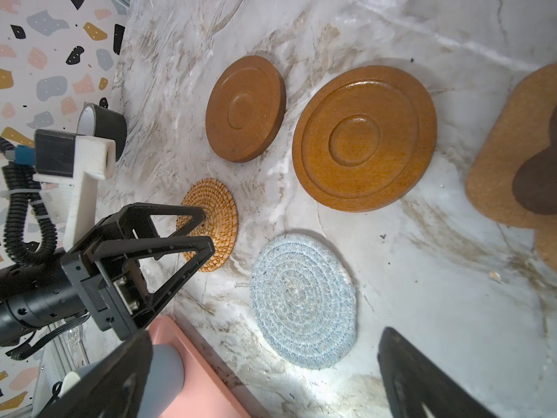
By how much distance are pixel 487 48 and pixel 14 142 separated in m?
0.715

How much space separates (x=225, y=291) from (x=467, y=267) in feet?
0.719

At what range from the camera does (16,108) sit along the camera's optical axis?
16.53 inches

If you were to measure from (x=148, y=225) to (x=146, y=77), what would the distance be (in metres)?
0.277

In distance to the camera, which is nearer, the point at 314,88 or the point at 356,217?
the point at 356,217

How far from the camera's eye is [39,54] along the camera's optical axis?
0.419 meters

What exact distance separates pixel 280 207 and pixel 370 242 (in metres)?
0.088

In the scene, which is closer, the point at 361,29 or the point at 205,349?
the point at 361,29

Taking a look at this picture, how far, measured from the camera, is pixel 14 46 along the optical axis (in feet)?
1.289

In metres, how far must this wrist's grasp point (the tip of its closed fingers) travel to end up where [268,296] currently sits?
0.137

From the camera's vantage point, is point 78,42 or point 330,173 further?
point 78,42

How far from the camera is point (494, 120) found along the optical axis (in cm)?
15.7

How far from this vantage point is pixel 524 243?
0.480ft

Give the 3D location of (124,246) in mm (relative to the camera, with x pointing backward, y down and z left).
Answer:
(-159, 24, 108)

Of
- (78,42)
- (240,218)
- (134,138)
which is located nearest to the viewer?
(240,218)

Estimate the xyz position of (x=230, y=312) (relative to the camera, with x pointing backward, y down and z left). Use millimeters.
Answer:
(-260, 109, 55)

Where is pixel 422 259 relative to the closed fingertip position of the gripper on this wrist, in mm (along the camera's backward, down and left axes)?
(-77, -17, -107)

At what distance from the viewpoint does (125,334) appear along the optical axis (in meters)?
0.164

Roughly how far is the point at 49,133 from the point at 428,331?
301 mm

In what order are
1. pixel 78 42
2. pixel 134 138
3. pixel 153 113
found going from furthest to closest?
pixel 78 42
pixel 134 138
pixel 153 113

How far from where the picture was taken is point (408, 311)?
17.3 centimetres

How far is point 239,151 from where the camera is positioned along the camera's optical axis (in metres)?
0.254

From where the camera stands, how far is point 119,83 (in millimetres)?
448

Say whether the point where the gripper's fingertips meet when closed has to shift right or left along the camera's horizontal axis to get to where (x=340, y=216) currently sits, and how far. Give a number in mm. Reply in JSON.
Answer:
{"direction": "right", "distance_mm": 59}

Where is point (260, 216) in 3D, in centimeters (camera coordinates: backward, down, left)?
(-24.7, 0.7, 2.0)

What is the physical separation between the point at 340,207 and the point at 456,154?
8.2 centimetres

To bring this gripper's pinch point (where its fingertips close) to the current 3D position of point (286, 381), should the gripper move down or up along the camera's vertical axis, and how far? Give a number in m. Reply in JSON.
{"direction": "down", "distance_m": 0.100}
